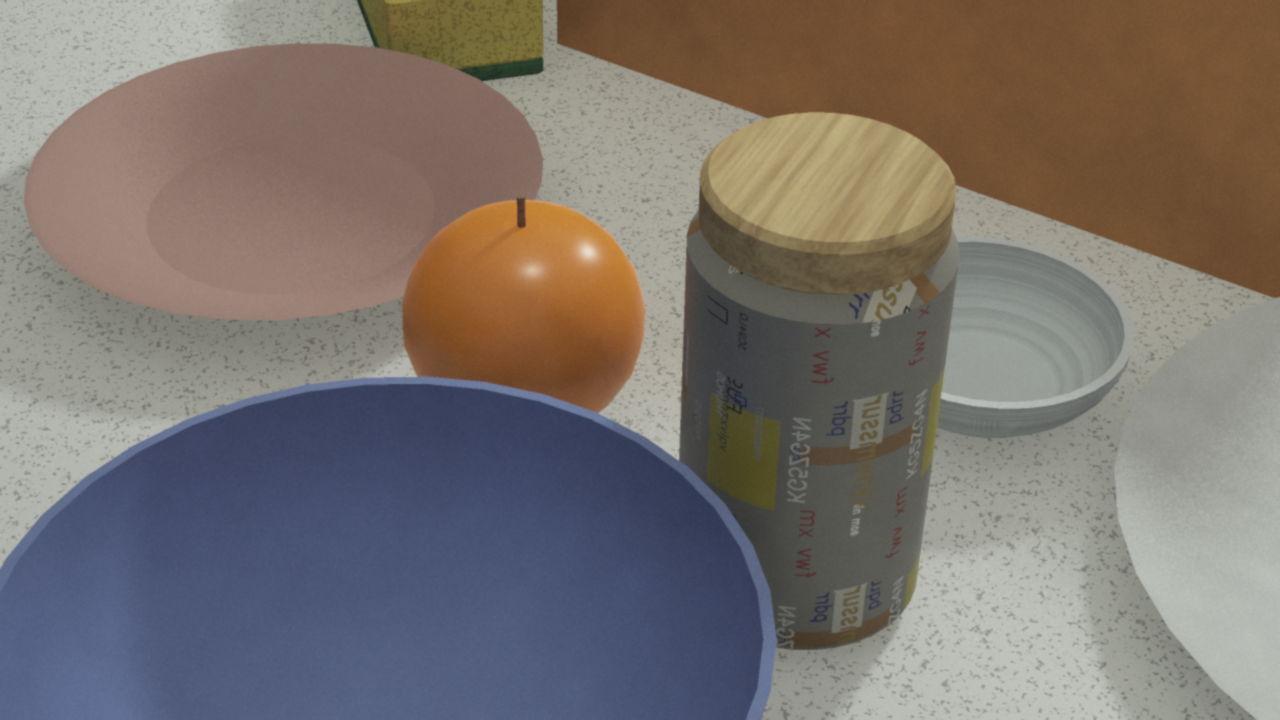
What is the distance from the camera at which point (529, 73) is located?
80.4 cm

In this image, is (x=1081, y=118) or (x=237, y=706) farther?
(x=1081, y=118)

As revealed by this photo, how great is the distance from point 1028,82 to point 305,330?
256 millimetres

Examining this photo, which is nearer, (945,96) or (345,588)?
(345,588)

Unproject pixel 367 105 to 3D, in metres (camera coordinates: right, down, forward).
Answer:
(-0.099, -0.093, 0.765)

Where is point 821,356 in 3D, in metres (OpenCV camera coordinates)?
(0.043, -0.001, 0.496)

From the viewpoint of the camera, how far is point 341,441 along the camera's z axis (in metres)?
0.55

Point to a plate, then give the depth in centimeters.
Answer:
(274,178), 73.7 centimeters

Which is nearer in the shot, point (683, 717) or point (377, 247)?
point (683, 717)

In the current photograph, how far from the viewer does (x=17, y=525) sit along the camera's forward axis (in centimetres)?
59.8

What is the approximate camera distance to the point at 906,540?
0.55 metres

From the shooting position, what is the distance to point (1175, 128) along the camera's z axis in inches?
26.97

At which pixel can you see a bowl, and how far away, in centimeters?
(1028, 340), 66.7 centimeters

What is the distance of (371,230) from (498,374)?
13.9 cm

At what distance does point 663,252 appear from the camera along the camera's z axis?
28.02 inches

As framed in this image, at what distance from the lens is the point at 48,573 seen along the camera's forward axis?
50.2 cm

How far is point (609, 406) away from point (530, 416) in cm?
10.4

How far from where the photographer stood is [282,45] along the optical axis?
777mm

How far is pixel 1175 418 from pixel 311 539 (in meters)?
0.26
